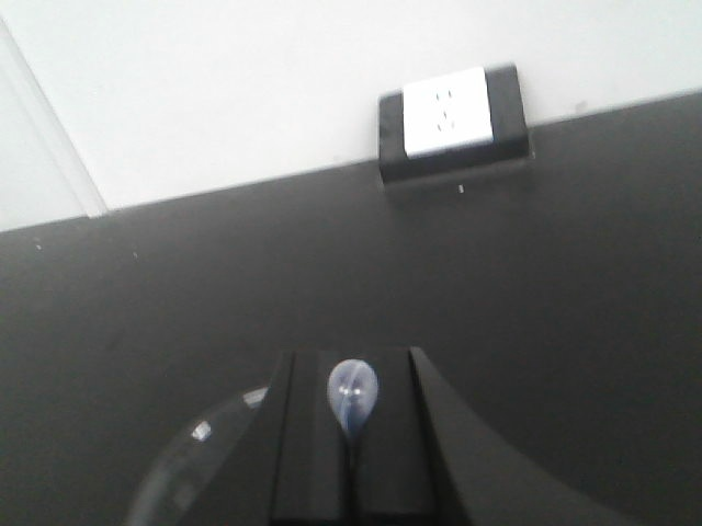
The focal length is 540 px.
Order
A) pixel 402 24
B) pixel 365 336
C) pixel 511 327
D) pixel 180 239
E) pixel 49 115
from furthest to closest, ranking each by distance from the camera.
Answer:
1. pixel 49 115
2. pixel 180 239
3. pixel 402 24
4. pixel 365 336
5. pixel 511 327

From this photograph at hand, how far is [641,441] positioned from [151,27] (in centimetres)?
61.6

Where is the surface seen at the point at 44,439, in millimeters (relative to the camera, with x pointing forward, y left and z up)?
(366, 204, -128)

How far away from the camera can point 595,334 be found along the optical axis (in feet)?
0.984

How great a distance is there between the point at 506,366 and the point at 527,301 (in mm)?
58

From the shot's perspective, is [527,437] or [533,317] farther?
[533,317]

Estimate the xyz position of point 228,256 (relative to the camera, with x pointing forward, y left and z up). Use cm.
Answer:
(52.5, 11.7, -0.8)

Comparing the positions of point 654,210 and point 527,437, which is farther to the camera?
point 654,210

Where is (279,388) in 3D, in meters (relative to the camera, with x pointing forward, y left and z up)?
(0.100, 0.013, -0.026)

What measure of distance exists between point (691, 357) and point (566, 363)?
0.057 m

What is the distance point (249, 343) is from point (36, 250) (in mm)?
449

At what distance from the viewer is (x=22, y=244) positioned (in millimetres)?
732

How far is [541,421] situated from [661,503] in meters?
0.059

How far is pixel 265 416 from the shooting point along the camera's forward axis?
3.60 inches

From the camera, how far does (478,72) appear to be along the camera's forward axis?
55.2 cm

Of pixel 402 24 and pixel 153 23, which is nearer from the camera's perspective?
pixel 402 24

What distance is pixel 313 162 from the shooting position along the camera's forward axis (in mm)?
669

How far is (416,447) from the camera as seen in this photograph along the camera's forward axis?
8.8 cm

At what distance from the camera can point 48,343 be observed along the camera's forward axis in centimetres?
47.7

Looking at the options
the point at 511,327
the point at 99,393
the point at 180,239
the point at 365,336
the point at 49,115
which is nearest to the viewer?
the point at 511,327

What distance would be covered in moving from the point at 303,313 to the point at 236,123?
34.4cm

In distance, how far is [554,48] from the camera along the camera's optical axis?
0.538 meters

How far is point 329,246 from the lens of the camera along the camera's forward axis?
484 mm
